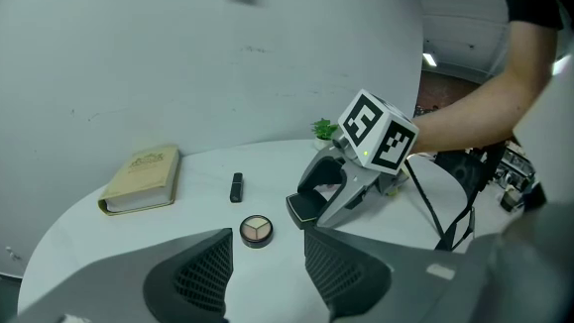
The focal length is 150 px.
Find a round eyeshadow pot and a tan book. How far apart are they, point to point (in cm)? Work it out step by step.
Round eyeshadow pot: at (256, 230), depth ≈ 20.7 cm
Tan book: at (146, 182), depth ≈ 24.4 cm
Difference across the image ≈ 23.3 cm
Depth difference = 24.4 - 20.7 = 3.7 cm
Total distance = √(difference across the image² + depth difference²) = √(23.3² + 3.7²) = 23.6 cm
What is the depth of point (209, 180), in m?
0.337
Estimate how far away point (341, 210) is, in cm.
18.8
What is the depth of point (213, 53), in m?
0.363
